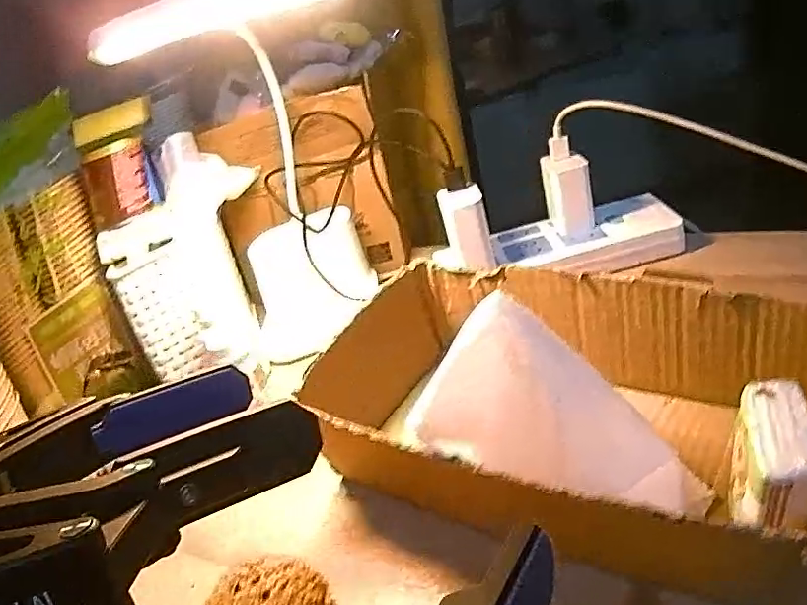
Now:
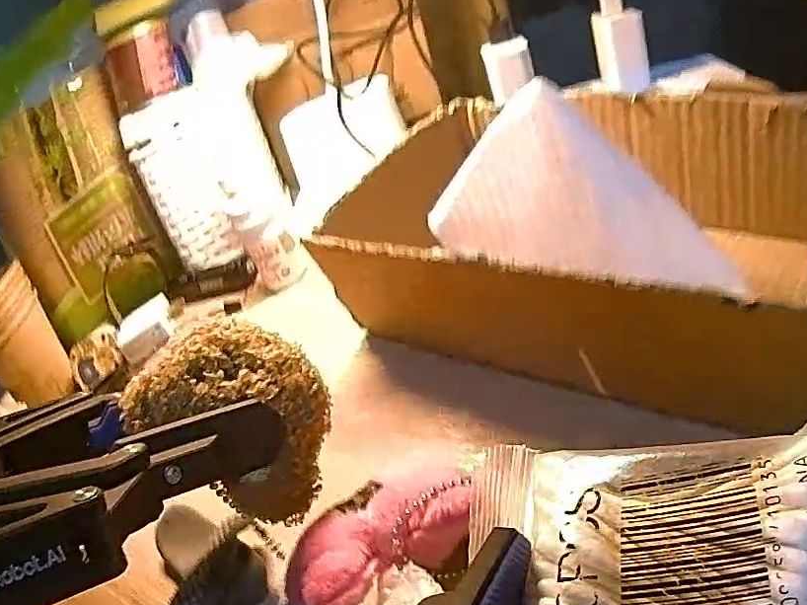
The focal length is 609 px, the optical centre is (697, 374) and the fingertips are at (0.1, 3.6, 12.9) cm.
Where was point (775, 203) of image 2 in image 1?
[706, 374]
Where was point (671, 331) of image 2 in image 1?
[613, 530]
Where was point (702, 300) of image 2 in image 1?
[638, 514]
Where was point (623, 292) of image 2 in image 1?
[574, 502]
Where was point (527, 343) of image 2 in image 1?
[491, 512]
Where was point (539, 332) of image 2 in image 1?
[502, 509]
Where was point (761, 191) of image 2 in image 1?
[693, 363]
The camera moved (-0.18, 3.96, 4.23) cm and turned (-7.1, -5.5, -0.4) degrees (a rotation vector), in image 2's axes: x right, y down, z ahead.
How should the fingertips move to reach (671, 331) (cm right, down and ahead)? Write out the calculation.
Match in image 1: (613, 530)
Lens distortion: small
Without the rotation = (613, 530) rotated by (7.1, 5.5, 0.4) degrees = (673, 450)
Shift in y = 450 - 331 = 119 px
Pixels from centre = 450 - 374 = 76 px
Depth = (focal length * move down - pixels from centre * move ahead) / shift = (609 * 3.96 - 76 * 4.23) / 119 = (2411.64 - 321.48) / 119 = 2090.16 / 119 = 17.6 cm
Right of the camera = (x - centre x) * depth / focal length = (671 - 697) * 17.6 / 609 = -0.8 cm
Down from the camera = (y - centre y) * depth / focal length = (331 - 374) * 17.6 / 609 = -1.2 cm
Offset = (right, down, depth) - fingertips = (-0.8, -1.2, 17.6) - (0.1, 3.6, 12.9) = (-0.9, -4.8, 4.7) cm
Between the fingers? no
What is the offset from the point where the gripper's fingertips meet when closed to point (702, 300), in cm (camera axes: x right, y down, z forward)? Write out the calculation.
Match in image 1: (638, 514)
Lens distortion: small
Without the rotation = (638, 514) rotated by (7.1, 5.5, 0.4) degrees = (697, 436)
Shift in y = 436 - 300 = 136 px
Pixels from centre = 436 - 374 = 62 px
Depth = (focal length * move down - pixels from centre * move ahead) / shift = (609 * 3.96 - 62 * 4.23) / 136 = (2411.64 - 262.26) / 136 = 2149.38 / 136 = 15.8 cm
Right of the camera = (x - centre x) * depth / focal length = (702 - 697) * 15.8 / 609 = 0.1 cm
Down from the camera = (y - centre y) * depth / focal length = (300 - 374) * 15.8 / 609 = -1.9 cm
Offset = (right, down, depth) - fingertips = (0.1, -1.9, 15.8) - (0.1, 3.6, 12.9) = (0.0, -5.5, 2.9) cm
Between the fingers? no
